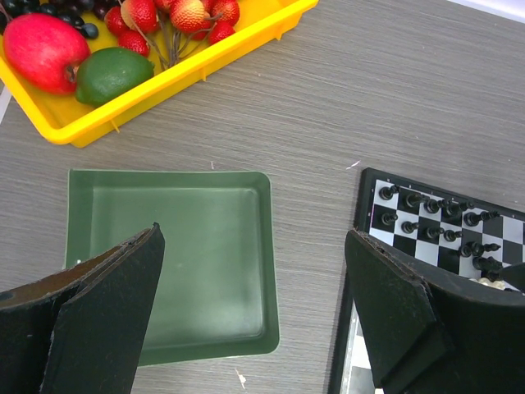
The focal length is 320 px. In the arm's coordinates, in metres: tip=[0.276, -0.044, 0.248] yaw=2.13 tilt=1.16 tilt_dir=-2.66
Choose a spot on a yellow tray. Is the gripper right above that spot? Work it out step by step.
Yellow tray: pixel (55, 126)
Going straight down, the gripper lands at: (222, 269)
Error right in the image ~ -0.182 m
Error up in the image ~ 0.140 m
Image right, in the arm's axes = (cos(yaw), sin(yaw)) = (cos(2.13), sin(2.13)) = (-0.531, 0.848)
Image up, in the arm's axes = (-sin(yaw), cos(yaw)) = (-0.848, -0.531)
Move = error right * image right + error up * image up = -0.182 * (-0.531, 0.848) + 0.140 * (-0.848, -0.531) = (-0.022, -0.229) m
New position = tip + move = (0.276, -0.044) + (-0.022, -0.229) = (0.254, -0.273) m
Length of the move = sqrt((-0.022)**2 + (-0.229)**2) = 0.230 m
Lined up (within 0.02 m)? 0.230 >= 0.02, so no
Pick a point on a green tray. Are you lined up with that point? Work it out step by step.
Green tray: pixel (216, 299)
Going straight down, the gripper lands at: (222, 269)
Error right in the image ~ -0.005 m
Error up in the image ~ -0.033 m
Image right, in the arm's axes = (cos(yaw), sin(yaw)) = (cos(2.13), sin(2.13)) = (-0.531, 0.848)
Image up, in the arm's axes = (-sin(yaw), cos(yaw)) = (-0.848, -0.531)
Move = error right * image right + error up * image up = -0.005 * (-0.531, 0.848) + (-0.033) * (-0.848, -0.531) = (0.031, 0.013) m
New position = tip + move = (0.276, -0.044) + (0.031, 0.013) = (0.307, -0.031) m
Length of the move = sqrt(0.031**2 + 0.013**2) = 0.034 m
Lined up (within 0.02 m)? 0.034 >= 0.02, so no
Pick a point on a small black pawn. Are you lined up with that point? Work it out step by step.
Small black pawn: pixel (387, 192)
Going straight down, the gripper lands at: (222, 269)
Error right in the image ~ 0.202 m
Error up in the image ~ 0.095 m
Image right, in the arm's axes = (cos(yaw), sin(yaw)) = (cos(2.13), sin(2.13)) = (-0.531, 0.848)
Image up, in the arm's axes = (-sin(yaw), cos(yaw)) = (-0.848, -0.531)
Move = error right * image right + error up * image up = 0.202 * (-0.531, 0.848) + 0.095 * (-0.848, -0.531) = (-0.188, 0.121) m
New position = tip + move = (0.276, -0.044) + (-0.188, 0.121) = (0.088, 0.077) m
Length of the move = sqrt((-0.188)**2 + 0.121**2) = 0.224 m
Lined up (within 0.02 m)? 0.224 >= 0.02, so no
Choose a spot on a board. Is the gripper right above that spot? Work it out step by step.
Board: pixel (350, 377)
Going straight down, the gripper lands at: (222, 269)
Error right in the image ~ 0.143 m
Error up in the image ~ -0.117 m
Image right, in the arm's axes = (cos(yaw), sin(yaw)) = (cos(2.13), sin(2.13)) = (-0.531, 0.848)
Image up, in the arm's axes = (-sin(yaw), cos(yaw)) = (-0.848, -0.531)
Move = error right * image right + error up * image up = 0.143 * (-0.531, 0.848) + (-0.117) * (-0.848, -0.531) = (0.023, 0.183) m
New position = tip + move = (0.276, -0.044) + (0.023, 0.183) = (0.299, 0.139) m
Length of the move = sqrt(0.023**2 + 0.183**2) = 0.184 m
Lined up (within 0.02 m)? 0.184 >= 0.02, so no
